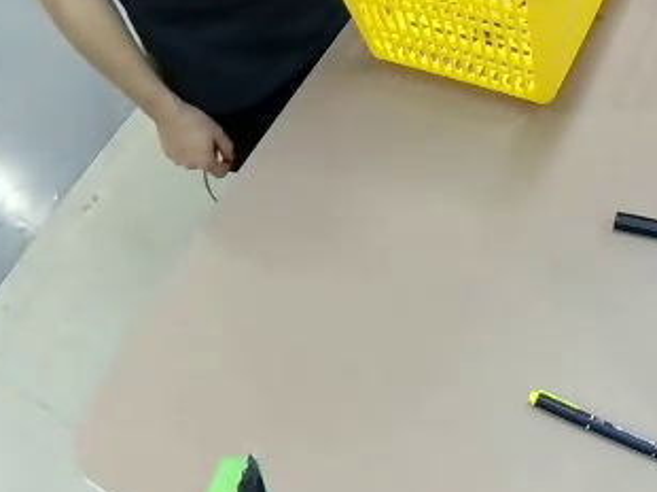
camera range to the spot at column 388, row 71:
73.2 centimetres
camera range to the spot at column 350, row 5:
66.7 centimetres
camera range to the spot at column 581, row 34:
65.9 centimetres
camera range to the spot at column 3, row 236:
196.8 centimetres
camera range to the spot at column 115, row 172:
196.5 centimetres
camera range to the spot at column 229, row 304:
64.1 centimetres
